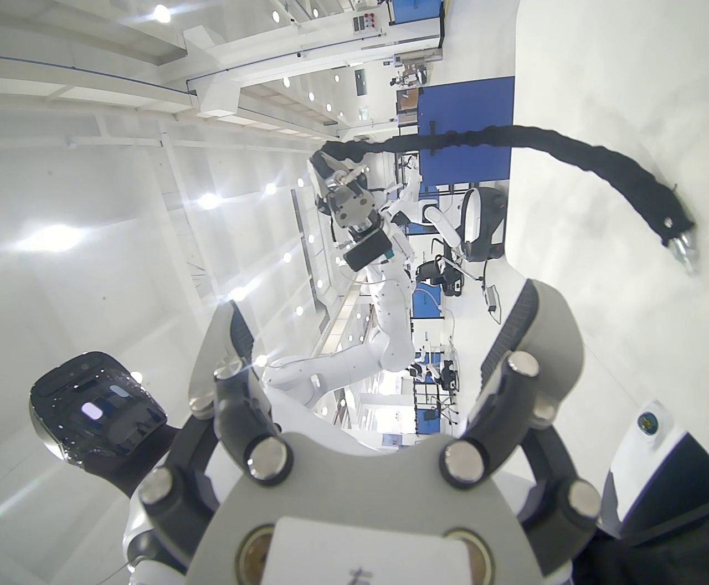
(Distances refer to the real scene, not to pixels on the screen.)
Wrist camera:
How distant is the spot at (x=90, y=393) from the spot at (x=256, y=412)?
About 58.9 cm.
Between the spot at (x=261, y=88) and the spot at (x=288, y=112), what's the distance?
About 103.6 cm.
How far away does the spot at (x=631, y=375) sit from the point where this was shot?
About 31.0 cm.
i need the depth for the spot at (x=288, y=112)
About 567.8 cm.
What depth does the camera see the spot at (x=130, y=397) at?
About 44.9 cm.
is the camera less than 20 cm away from the spot at (x=90, y=393)
No.
